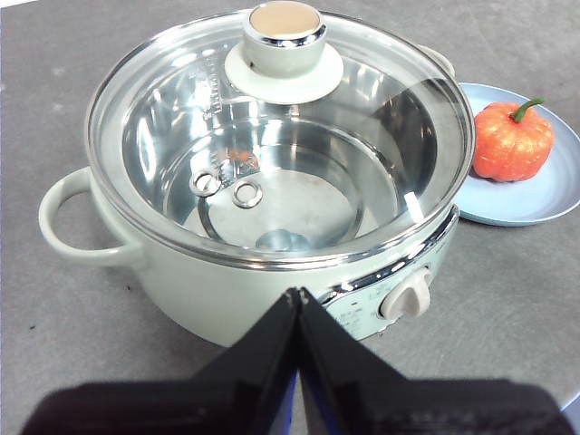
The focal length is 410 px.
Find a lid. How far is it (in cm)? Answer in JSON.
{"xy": [240, 176], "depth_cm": 33.6}
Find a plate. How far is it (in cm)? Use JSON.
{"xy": [536, 199], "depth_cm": 40.5}
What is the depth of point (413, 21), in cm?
60.8
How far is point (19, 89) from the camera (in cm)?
49.1
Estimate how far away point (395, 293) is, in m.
0.229
